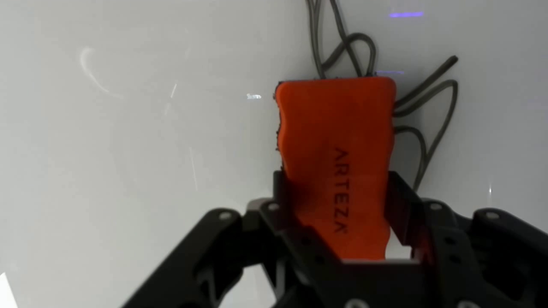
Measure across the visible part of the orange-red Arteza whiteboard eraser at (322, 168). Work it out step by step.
Physical size ≈ 4.9 cm
Opposite edges: (284, 168), (388, 168)
Apparent size = 388 − 284 = 104 px
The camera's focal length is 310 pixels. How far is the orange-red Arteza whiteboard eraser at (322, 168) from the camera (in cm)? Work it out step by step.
Distance = focal length × physical size / apparent size = 310 × 4.9 / 104 = 14.6 cm
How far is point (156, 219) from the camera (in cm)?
19.6
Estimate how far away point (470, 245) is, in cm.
9.4
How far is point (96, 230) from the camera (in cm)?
20.0
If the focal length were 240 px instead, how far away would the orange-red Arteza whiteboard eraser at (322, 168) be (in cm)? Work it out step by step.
Distance = focal length × physical size / apparent size = 240 × 4.9 / 104 = 11.3 cm
